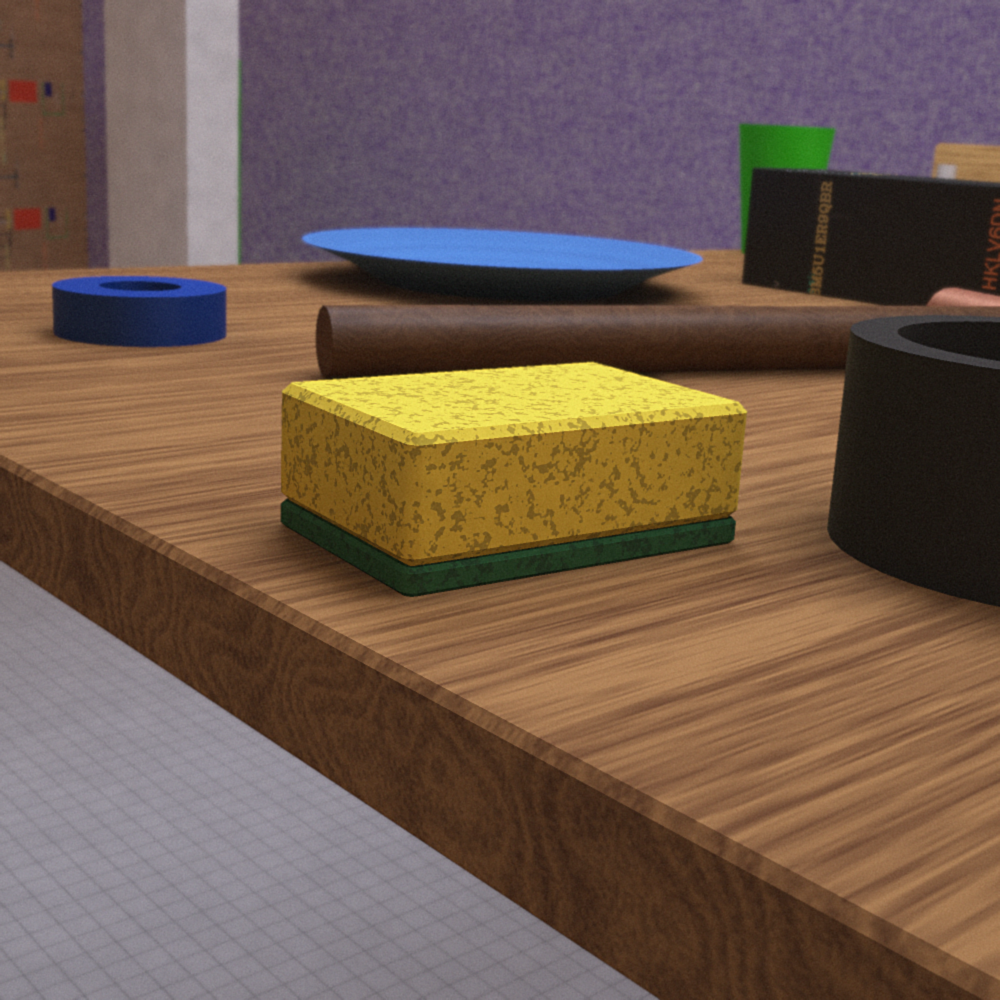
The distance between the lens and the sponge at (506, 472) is 27.8 cm.
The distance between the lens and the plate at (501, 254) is 86.7 cm.
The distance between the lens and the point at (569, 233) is 357.6 cm.
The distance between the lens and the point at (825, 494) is 36.9 cm.
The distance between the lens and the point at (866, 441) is 30.8 cm.
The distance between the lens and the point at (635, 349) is 51.6 cm.
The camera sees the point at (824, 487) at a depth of 37.6 cm.
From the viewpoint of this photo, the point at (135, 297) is 52.8 cm away.
